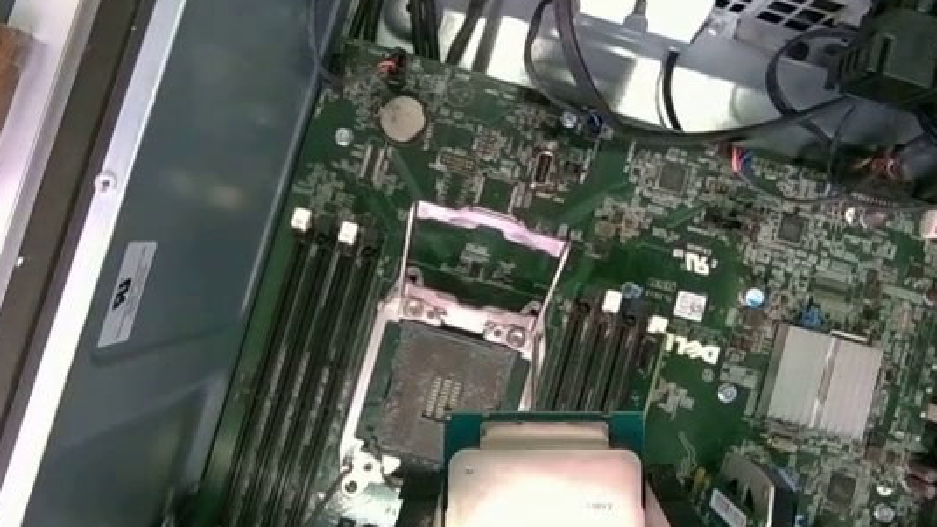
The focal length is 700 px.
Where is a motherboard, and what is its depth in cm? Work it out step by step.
Position in the image: (482, 254)
Opposite edges: (260, 285), (916, 462)
Size in the image = √((916 − 260)² + (462 − 285)²) = 679 px
Real size ≈ 30.3 cm
Depth = focal length × real size / size in the image = 700 × 30.3 / 679 = 31.2 cm
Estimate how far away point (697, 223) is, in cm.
31.2
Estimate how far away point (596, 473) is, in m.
0.15
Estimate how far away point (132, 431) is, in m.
0.22
